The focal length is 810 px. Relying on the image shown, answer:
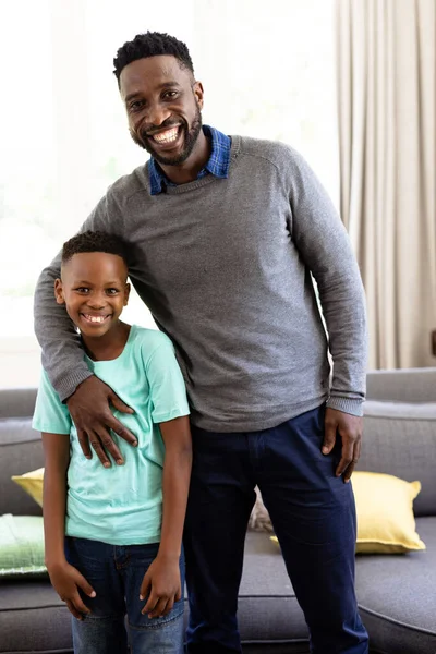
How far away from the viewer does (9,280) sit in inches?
138

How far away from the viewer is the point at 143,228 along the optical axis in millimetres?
1503

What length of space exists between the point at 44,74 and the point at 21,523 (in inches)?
81.8

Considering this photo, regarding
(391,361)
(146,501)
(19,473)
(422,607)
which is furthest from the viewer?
(391,361)

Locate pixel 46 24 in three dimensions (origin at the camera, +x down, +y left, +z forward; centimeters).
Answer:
(-128, 73, 341)

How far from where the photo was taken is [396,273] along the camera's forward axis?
332cm

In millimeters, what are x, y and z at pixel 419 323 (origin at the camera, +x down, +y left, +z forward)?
(-16, -825, 3307)

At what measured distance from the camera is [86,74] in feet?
11.1

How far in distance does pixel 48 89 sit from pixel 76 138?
251mm

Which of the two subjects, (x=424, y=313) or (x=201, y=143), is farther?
(x=424, y=313)

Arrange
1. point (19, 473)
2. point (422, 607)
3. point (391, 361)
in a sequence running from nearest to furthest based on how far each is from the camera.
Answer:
point (422, 607) → point (19, 473) → point (391, 361)

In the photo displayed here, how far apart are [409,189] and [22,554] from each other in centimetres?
210

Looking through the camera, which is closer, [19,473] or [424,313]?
[19,473]

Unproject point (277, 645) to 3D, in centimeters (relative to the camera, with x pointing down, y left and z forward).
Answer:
(76, -14, 193)

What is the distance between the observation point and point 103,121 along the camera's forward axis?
11.3 ft

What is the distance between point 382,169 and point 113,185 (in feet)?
6.33

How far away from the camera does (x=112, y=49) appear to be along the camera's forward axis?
11.2 ft

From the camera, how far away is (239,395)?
1.46 metres

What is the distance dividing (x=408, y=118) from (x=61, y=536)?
7.92 feet

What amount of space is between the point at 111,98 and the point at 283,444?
2.37 metres

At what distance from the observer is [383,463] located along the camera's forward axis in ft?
7.78

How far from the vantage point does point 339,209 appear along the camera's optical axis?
11.0 feet

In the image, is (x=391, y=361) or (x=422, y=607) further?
(x=391, y=361)
